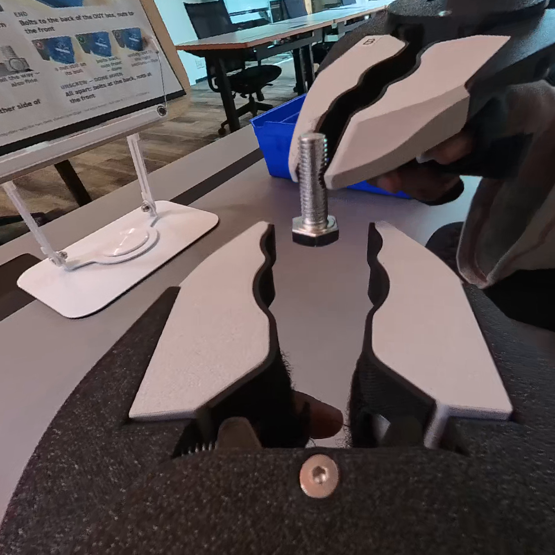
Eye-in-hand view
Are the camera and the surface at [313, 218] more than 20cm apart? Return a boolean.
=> False
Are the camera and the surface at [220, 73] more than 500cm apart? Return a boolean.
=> False
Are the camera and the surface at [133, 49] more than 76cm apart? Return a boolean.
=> False
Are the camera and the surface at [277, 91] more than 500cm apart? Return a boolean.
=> False
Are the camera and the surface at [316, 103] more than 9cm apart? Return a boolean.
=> True
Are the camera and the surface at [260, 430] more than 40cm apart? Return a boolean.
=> False
